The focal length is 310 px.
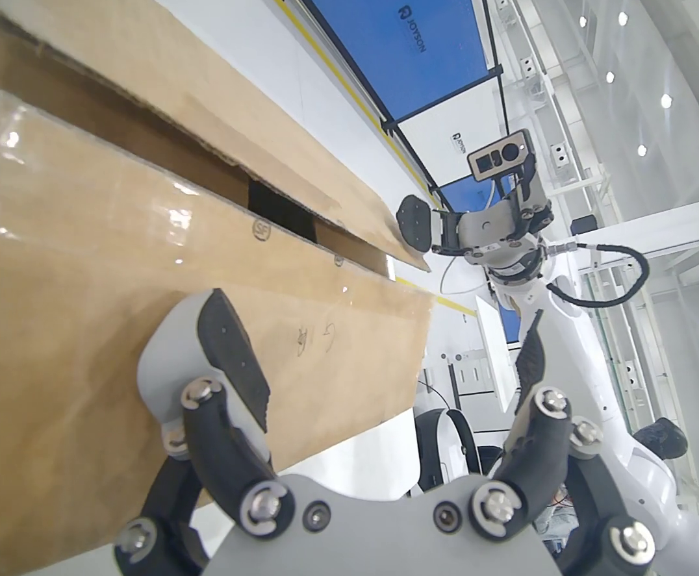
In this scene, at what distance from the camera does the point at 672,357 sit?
427.0 centimetres

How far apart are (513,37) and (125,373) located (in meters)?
6.443

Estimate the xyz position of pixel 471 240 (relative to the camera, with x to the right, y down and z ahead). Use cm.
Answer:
(12.1, -4.7, 29.7)

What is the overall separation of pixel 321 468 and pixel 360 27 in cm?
270.9

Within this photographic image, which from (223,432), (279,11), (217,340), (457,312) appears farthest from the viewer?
(457,312)

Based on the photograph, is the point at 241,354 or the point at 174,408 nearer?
the point at 174,408

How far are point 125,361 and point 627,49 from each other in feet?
22.453

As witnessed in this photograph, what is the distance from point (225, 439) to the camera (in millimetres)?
74

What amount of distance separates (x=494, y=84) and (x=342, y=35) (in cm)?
138.1

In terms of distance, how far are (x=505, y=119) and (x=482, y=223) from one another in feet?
11.411

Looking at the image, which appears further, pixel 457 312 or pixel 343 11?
pixel 457 312

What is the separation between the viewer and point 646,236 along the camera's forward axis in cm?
386.5

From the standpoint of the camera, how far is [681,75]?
133.77 inches

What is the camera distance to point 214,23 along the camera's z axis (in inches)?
54.24

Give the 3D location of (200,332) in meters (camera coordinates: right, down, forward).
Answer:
(-0.043, 0.013, 0.092)

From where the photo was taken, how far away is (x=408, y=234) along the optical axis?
0.980ft

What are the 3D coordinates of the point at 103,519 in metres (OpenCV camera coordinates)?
(-0.083, 0.078, 0.103)

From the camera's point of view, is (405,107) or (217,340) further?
(405,107)

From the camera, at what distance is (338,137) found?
221.1 centimetres

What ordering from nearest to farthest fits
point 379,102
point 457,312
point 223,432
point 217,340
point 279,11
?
point 223,432
point 217,340
point 279,11
point 379,102
point 457,312

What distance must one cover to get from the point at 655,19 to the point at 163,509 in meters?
6.578

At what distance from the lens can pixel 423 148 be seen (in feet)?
11.053

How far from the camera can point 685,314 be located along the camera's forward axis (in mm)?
4288
